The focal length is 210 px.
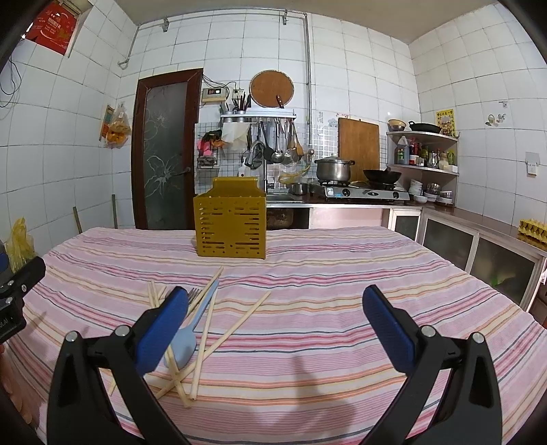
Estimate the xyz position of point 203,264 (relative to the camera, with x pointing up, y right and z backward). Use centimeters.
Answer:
(-7.9, -14.0, -39.9)

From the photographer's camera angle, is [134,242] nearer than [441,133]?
Yes

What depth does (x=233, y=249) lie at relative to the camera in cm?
44.4

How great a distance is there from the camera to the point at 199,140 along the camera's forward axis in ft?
5.116

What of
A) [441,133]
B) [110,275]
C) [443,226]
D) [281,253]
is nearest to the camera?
[110,275]

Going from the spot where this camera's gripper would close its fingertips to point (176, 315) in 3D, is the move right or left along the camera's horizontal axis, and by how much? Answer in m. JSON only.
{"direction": "left", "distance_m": 0.048}

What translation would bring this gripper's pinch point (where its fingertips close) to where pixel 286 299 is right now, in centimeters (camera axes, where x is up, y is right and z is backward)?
(-7.1, 1.6, -16.4)

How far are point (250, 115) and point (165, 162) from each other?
0.826 metres

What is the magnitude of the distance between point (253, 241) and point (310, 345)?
0.883 feet

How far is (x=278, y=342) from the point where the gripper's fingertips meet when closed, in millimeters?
124

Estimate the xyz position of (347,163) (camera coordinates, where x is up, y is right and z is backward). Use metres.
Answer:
(0.415, 0.493, -1.329)

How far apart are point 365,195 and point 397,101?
1.336 meters

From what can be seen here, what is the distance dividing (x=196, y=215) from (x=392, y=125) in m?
2.017

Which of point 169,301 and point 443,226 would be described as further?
point 443,226

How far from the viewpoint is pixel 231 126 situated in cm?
143.5

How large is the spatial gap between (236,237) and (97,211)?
1689 mm

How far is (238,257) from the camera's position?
0.449 meters

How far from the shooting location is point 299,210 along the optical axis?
50.47 inches

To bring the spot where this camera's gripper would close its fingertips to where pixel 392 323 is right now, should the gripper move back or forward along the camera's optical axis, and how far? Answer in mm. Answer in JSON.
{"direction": "back", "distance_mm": 59}

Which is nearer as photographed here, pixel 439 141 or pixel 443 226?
pixel 443 226

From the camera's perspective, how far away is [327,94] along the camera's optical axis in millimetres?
1579

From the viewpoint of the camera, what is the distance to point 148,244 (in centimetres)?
47.7

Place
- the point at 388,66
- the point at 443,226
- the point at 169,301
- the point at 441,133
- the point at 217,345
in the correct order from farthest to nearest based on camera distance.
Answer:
the point at 388,66 → the point at 441,133 → the point at 443,226 → the point at 217,345 → the point at 169,301

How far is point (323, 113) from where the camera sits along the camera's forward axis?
162.2 centimetres

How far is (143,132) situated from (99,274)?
5.643ft

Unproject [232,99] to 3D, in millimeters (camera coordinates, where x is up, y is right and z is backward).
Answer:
(1023, -344, -1483)

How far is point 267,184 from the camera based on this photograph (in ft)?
5.360
